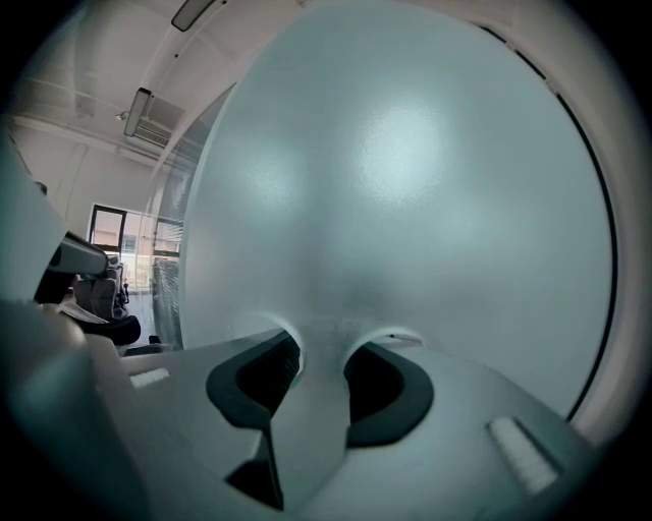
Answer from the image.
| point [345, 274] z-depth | 9.1 cm |
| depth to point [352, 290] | 9.1 cm |
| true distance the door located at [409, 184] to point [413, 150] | 2.7 cm |
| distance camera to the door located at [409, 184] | 8.5 cm |
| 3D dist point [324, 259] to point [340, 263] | 1.0 cm |
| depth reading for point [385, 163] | 10.3 cm |
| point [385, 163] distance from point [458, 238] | 7.9 cm |
